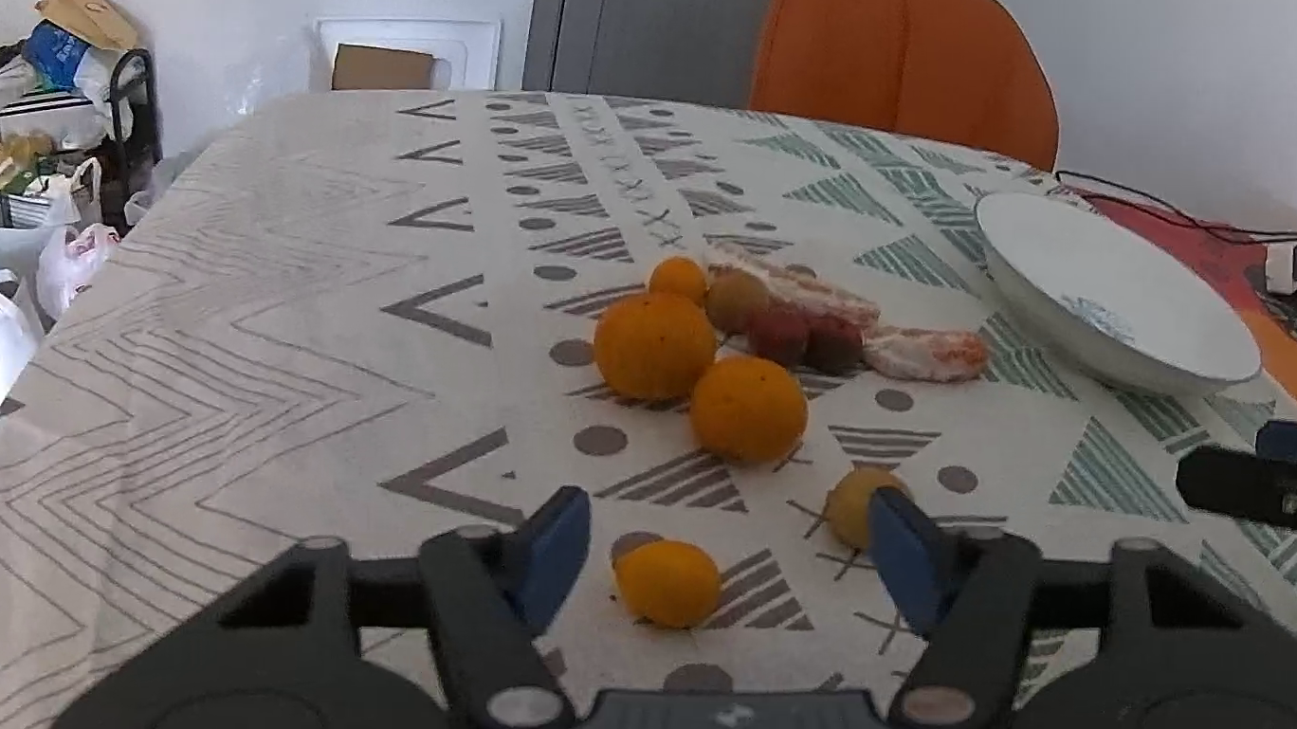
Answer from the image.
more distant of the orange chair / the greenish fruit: orange chair
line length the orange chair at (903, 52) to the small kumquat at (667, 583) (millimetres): 862
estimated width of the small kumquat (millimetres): 27
